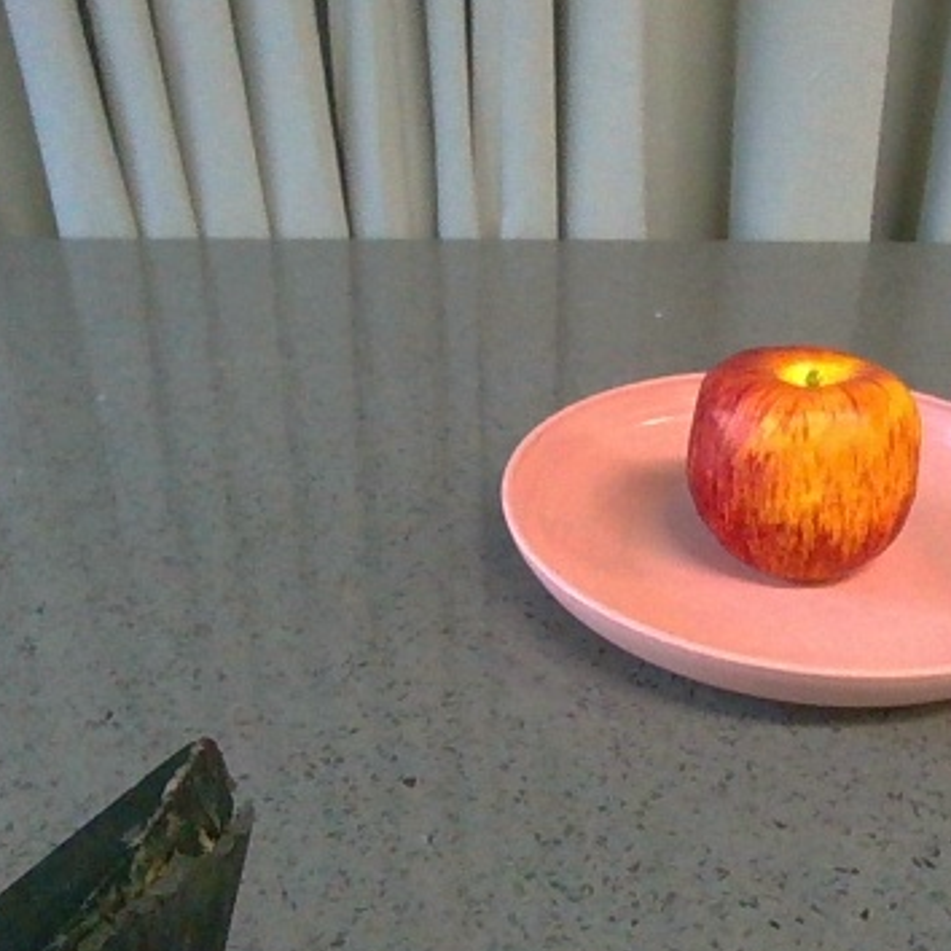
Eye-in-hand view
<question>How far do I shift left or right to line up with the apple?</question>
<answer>5.8 cm right.</answer>
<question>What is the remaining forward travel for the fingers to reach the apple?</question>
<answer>Approximately 19.5 cm.</answer>
